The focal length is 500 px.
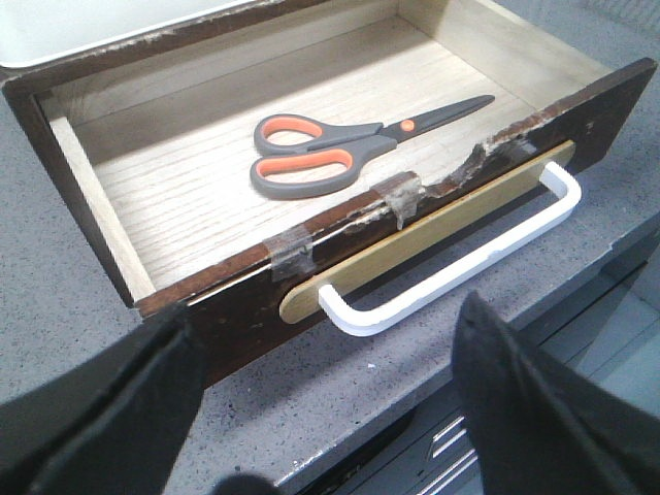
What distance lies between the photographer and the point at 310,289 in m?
0.24

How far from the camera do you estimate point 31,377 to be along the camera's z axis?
37.7cm

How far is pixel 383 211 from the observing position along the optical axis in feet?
0.77

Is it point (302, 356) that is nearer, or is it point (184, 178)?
point (184, 178)

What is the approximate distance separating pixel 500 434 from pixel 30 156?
1.935 feet

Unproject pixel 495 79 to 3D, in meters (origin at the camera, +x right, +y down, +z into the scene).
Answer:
(0.133, -0.117, 0.411)

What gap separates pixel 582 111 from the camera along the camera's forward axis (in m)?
0.28

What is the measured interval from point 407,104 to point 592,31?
431 millimetres

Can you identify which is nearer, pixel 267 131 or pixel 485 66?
pixel 267 131

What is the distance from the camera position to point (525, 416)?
0.08 meters

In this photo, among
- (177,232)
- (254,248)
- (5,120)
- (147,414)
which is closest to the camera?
(147,414)

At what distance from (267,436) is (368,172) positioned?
191mm

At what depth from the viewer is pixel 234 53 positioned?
1.352 ft

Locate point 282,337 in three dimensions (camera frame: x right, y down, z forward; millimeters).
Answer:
(-25, 58, 258)

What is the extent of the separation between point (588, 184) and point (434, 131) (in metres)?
0.21

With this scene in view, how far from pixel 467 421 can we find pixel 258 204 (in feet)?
0.81

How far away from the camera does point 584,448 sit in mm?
69

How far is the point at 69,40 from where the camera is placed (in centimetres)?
27.4

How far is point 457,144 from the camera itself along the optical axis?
0.36 m

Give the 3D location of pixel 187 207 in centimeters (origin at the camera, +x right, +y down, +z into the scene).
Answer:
(-9.5, -1.1, 33.4)

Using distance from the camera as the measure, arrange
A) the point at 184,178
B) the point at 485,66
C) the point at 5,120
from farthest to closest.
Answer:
the point at 5,120 > the point at 485,66 > the point at 184,178

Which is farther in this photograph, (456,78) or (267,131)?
(456,78)

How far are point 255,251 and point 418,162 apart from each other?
176 mm
